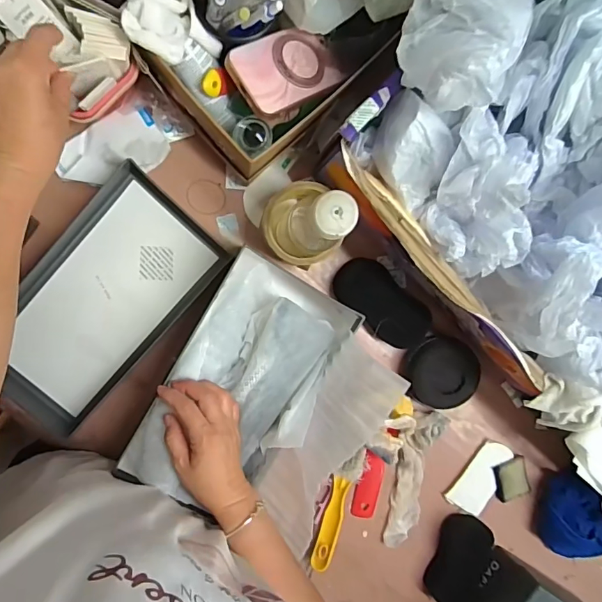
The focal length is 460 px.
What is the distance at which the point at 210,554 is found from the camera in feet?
1.080

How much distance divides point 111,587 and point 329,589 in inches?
18.83

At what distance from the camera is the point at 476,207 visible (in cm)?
41.6

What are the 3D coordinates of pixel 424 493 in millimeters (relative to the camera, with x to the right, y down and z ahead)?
(168, 267, 630)

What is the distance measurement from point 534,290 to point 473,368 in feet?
0.521

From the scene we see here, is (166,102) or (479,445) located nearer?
(166,102)

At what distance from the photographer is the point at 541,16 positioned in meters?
0.431

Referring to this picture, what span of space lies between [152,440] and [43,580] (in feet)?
0.907

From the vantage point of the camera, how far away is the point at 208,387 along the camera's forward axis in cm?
48.8

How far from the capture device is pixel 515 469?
640mm

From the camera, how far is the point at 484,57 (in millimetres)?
356

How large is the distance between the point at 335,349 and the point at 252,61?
30.6 centimetres

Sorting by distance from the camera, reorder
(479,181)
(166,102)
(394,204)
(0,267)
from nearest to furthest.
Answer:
(0,267), (479,181), (394,204), (166,102)

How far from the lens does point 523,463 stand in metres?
0.645

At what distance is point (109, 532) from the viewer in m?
0.270

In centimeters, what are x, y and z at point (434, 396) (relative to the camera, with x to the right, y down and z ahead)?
(16.4, 12.1, 58.4)

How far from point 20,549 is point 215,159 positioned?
459 millimetres

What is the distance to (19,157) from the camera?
1.212 feet

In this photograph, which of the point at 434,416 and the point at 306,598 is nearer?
the point at 306,598

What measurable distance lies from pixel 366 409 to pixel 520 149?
0.269 meters

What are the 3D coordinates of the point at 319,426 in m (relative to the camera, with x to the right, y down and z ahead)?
(0.018, 0.130, 0.468)

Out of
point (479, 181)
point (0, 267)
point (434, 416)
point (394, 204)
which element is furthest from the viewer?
point (434, 416)

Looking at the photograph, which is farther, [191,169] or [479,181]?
[191,169]
